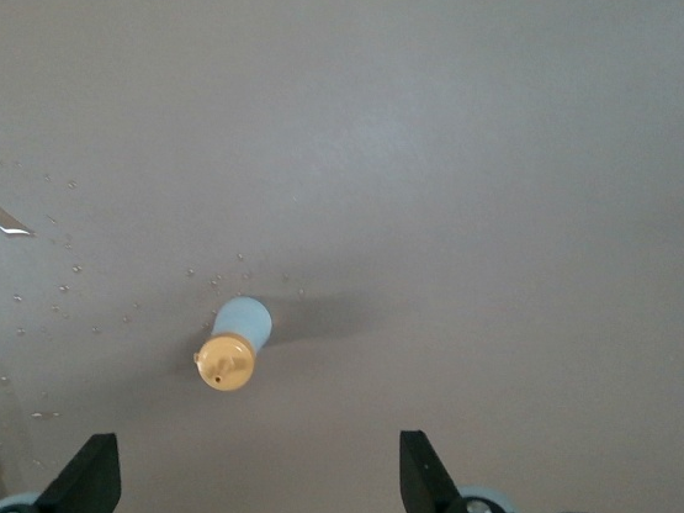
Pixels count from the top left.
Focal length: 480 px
1. Work out how far the sauce bottle located at (232, 347) is from the camera's viewpoint. Report lengths in centimeters. A rough figure will do.
45 cm
2. In this wrist-cam shot, is the sauce bottle located at (232, 347) on the left or the right side of the fingers?
Left
